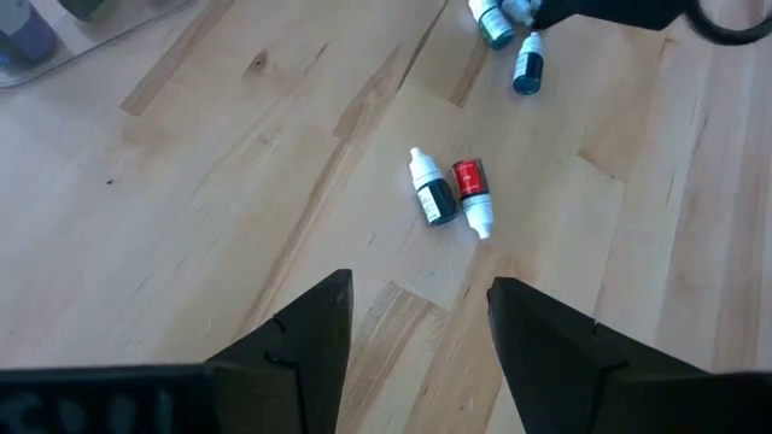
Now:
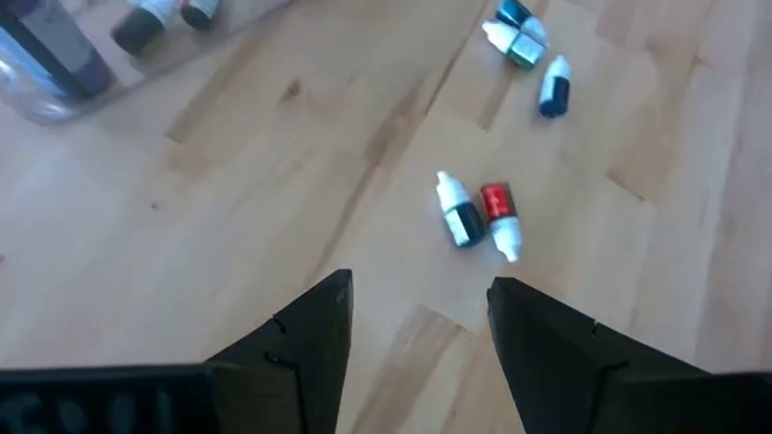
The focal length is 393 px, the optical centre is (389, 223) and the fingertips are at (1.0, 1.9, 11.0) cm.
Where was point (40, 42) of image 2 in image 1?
out of view
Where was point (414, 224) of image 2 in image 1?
[386, 202]
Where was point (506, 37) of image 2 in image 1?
[481, 11]
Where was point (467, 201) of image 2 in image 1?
[439, 178]
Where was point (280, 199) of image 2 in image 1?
[246, 177]
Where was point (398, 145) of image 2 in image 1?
[370, 121]
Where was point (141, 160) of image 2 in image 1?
[93, 134]
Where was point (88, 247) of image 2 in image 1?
[35, 226]
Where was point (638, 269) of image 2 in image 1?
[607, 247]
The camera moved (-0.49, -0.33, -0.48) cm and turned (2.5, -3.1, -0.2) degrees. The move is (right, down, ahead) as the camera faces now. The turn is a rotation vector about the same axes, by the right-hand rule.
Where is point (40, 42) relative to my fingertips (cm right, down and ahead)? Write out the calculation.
Match in image 1: out of view, so can't triangulate
Depth ≈ 19.5 cm
Right of the camera ≈ -17.5 cm
Down from the camera ≈ -9.1 cm
Offset = (right, down, depth) − fingertips = (-17.5, -9.1, 19.5) − (1.0, 1.9, 11.0) = (-18.5, -11.0, 8.5) cm
Is that point where the fingertips would close? no
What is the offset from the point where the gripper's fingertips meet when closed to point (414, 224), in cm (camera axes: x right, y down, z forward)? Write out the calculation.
Match in image 1: (386, 202)
Lens distortion: small
Without the rotation = (386, 202) rotated by (-2.5, 3.1, 0.2) degrees = (407, 219)
Parallax in x = 407 − 414 = -7 px, too small to triangulate
Depth ≈ 25.9 cm
Right of the camera = (x − centre x) × depth ÷ focal length = (414 − 389) × 25.9 ÷ 393 = 1.6 cm
Down from the camera = (y − centre y) × depth ÷ focal length = (224 − 223) × 25.9 ÷ 393 = 0.1 cm
Offset = (right, down, depth) − fingertips = (1.6, 0.1, 25.9) − (1.0, 1.9, 11.0) = (0.6, -1.8, 14.9) cm
Is that point where the fingertips would close? no
